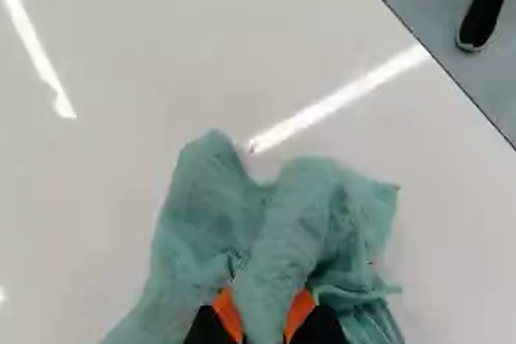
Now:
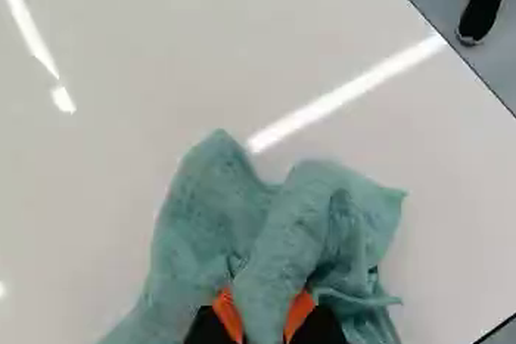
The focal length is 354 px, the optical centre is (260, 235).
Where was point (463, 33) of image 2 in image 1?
[463, 39]
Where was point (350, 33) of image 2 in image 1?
[348, 63]
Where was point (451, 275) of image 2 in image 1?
[452, 317]
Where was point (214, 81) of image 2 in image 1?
[210, 114]
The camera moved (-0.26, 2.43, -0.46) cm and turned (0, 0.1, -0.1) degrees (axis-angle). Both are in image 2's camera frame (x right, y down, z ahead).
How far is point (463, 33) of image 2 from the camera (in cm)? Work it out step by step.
Same point in image 1: (463, 39)
Lens distortion: small
Without the rotation = (463, 39) rotated by (0, -0.1, 0.1) degrees = (463, 40)
Disparity in y = 40 − 33 = 7 px, too small to triangulate
Depth ≈ 114.2 cm
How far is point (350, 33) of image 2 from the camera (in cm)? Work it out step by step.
Same point in image 1: (348, 63)
Lens distortion: small
Without the rotation = (348, 63) rotated by (0, -0.1, 0.1) degrees = (348, 63)
Disparity in y = 63 − 33 = 30 px
Pixels from centre = 63 − 235 = -172 px
Depth = (focal length × move down − pixels from centre × move ahead) / disparity = (354 × 2.43 − (-172) × (-0.46)) / 30 = (860.22 − 79.12) / 30 = 781.1 / 30 = 26.0 cm
